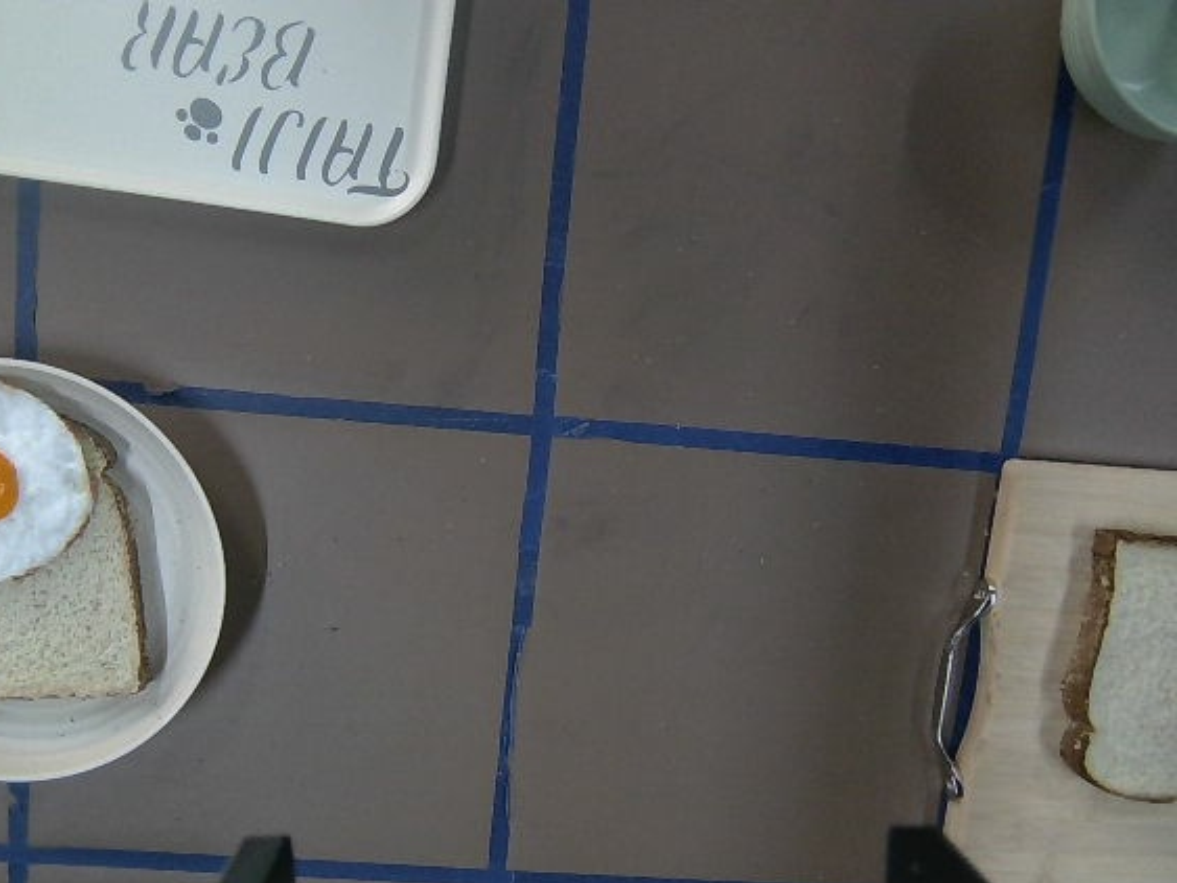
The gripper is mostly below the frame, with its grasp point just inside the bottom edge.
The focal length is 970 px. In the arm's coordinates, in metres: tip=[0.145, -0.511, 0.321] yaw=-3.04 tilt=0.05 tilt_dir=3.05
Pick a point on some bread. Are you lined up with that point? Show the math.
Bread: at (1119, 743)
Spot straight below the gripper: (505, 553)
Error right in the image ≈ 0.311 m
Error up in the image ≈ -0.103 m
Image right, in the arm's axes = (cos(yaw), sin(yaw)) = (cos(-3.04), sin(-3.04)) = (-0.995, -0.101)
Image up, in the arm's axes = (-sin(yaw), cos(yaw)) = (0.101, -0.995)
Move = error right × image right + error up × image up = 0.311 × (-0.995, -0.101) + (-0.103) × (0.101, -0.995) = (-0.320, 0.071) m
Goal = tip + move = (0.145, -0.511) + (-0.320, 0.071) = (-0.175, -0.440) m
Length of the move = √((-0.320)² + 0.071²) = 0.328 m
Lined up (within 0.02 m)? 0.328 ≥ 0.02, so no
